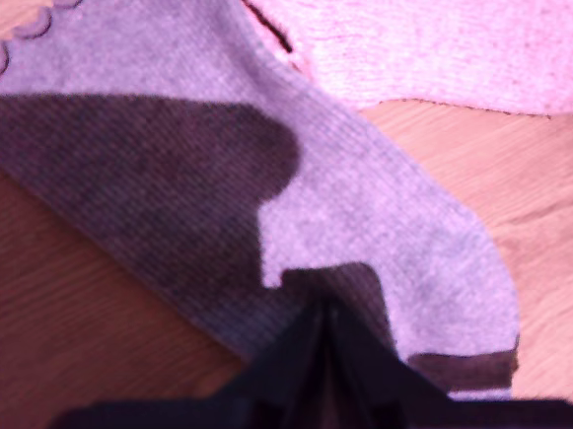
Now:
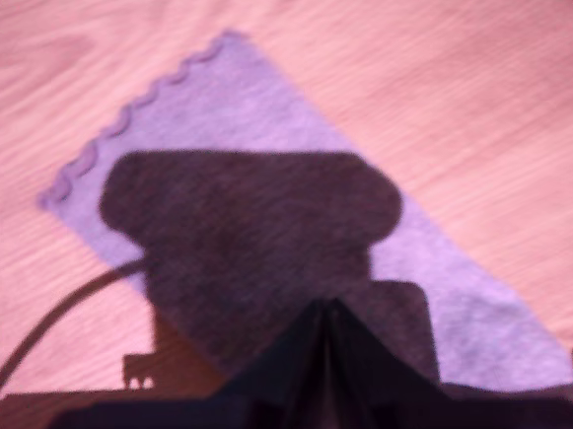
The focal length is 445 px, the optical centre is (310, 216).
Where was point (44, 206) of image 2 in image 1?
out of view
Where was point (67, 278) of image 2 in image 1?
out of view
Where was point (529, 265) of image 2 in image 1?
[468, 179]
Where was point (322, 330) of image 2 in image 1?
on the gripper
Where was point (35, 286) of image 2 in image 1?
out of view
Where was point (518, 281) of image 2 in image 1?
[459, 194]
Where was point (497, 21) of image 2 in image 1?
out of view
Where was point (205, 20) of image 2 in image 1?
out of view
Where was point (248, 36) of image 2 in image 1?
out of view
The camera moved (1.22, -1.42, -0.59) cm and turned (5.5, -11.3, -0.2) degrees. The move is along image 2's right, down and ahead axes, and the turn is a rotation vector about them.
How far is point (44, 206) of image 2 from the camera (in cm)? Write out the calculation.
Match in image 1: out of view, so can't triangulate
Estimated depth ≈ 14.7 cm
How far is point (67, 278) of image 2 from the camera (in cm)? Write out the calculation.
Match in image 1: out of view, so can't triangulate
Estimated depth ≈ 14.1 cm
